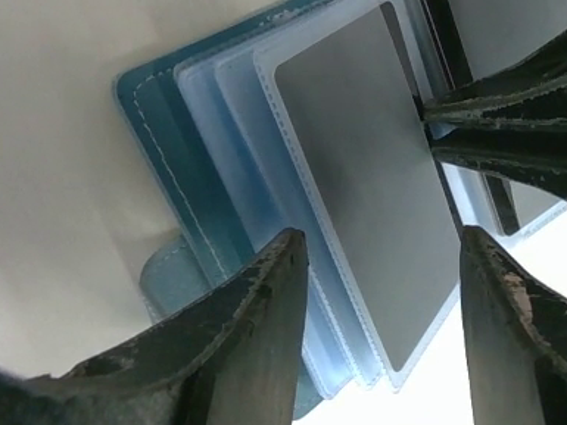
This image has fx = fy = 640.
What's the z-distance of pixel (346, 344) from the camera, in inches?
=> Roughly 6.8 in
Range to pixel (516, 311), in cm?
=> Roughly 9.0 cm
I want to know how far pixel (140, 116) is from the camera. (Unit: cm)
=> Roughly 15.0 cm
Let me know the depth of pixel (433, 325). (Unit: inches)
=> Roughly 7.3 in
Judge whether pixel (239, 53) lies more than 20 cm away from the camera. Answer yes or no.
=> No
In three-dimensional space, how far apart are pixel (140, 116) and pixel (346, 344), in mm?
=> Roughly 78 mm
